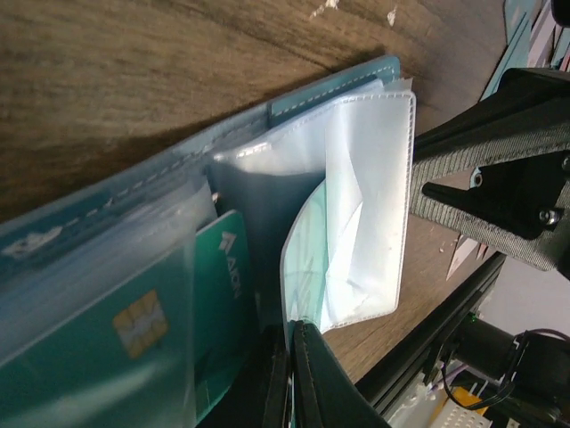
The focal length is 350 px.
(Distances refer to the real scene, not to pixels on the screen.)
### How long would a straight line from pixel [139, 371] to pixel [549, 179] be?
5.7 in.

### which is nearer, pixel [223, 86] or pixel [403, 350]
Pixel [223, 86].

### Estimate, in the real 3D scene, the distance from pixel [403, 350] to pixel [337, 15].
12.5 in.

### Can you tell if pixel [549, 179] is more than 2.5 in away from the camera? Write 1 for yes and 0 for no.
1

### Check whether the distance from the camera to pixel [213, 281] is below 1.4 in. Write 1 for yes and 0 for no.
0

